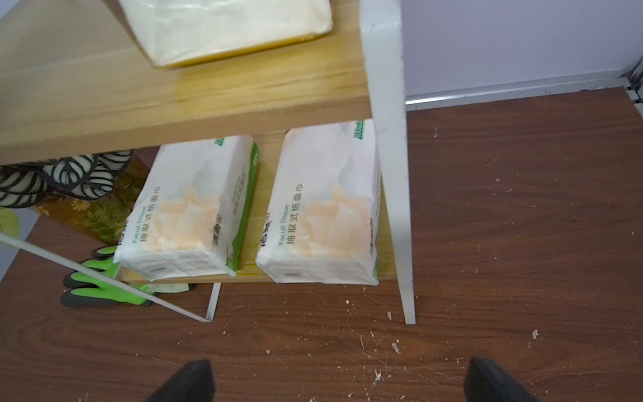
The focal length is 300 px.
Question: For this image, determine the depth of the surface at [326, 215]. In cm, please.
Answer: Maybe 22.9 centimetres.

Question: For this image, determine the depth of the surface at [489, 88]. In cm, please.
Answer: Maybe 55.1 centimetres.

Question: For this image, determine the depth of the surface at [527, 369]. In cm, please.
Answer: Maybe 33.0 centimetres.

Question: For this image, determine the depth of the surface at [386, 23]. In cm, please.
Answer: Maybe 8.5 centimetres.

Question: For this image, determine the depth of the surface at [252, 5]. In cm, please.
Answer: Maybe 12.3 centimetres.

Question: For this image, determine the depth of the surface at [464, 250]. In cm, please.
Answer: Maybe 41.5 centimetres.

